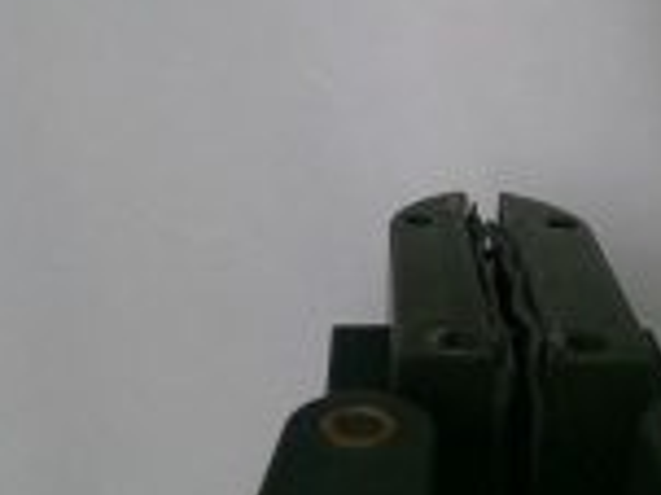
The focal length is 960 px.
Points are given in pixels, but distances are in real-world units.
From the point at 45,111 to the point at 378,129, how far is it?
0.167ft

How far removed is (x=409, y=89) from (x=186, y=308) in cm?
4.3

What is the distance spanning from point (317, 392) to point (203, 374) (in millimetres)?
16

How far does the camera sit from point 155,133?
13.8cm

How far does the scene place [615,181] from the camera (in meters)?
0.121

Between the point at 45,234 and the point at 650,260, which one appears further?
the point at 45,234

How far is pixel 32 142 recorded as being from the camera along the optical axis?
0.143 meters

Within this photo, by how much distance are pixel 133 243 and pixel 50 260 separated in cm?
1.3

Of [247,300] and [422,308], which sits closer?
[422,308]

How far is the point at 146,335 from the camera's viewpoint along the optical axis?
5.21 inches

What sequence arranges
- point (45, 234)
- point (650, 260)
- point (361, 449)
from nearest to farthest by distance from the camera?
point (361, 449)
point (650, 260)
point (45, 234)

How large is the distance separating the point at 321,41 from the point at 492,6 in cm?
2.5

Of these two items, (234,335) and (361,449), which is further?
(234,335)

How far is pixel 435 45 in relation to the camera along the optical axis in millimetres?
131

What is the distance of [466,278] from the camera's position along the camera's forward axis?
0.088 meters

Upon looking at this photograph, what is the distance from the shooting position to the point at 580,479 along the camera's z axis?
0.075 m

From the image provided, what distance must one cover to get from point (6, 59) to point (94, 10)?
15 mm

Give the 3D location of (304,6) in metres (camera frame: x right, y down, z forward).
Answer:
(-0.004, -0.035, 0.137)

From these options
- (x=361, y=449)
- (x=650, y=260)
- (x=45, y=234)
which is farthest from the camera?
(x=45, y=234)

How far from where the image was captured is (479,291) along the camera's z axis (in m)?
0.086

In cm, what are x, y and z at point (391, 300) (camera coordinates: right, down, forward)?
(0.6, 0.5, 8.6)

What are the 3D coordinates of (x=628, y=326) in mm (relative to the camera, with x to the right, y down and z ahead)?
(25, 6, 78)

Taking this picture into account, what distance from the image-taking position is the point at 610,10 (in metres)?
0.126
